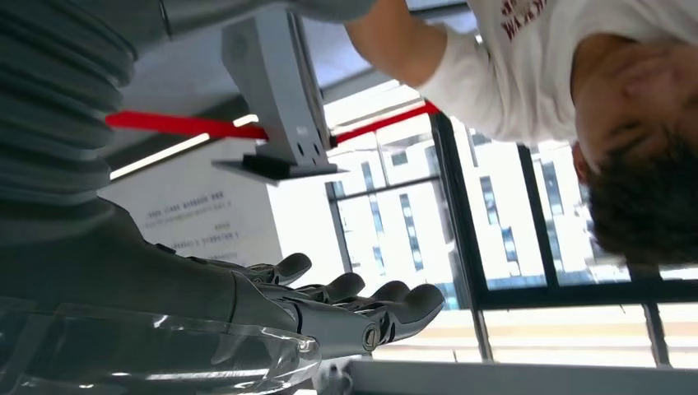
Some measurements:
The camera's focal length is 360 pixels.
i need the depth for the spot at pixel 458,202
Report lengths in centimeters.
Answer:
322.3 centimeters.
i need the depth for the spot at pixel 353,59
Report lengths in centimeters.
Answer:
311.4 centimeters.
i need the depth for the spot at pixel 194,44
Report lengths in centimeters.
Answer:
219.8 centimeters.
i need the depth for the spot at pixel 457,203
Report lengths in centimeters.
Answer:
322.2 centimeters.
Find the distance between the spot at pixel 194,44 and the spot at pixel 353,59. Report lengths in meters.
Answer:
1.387 meters
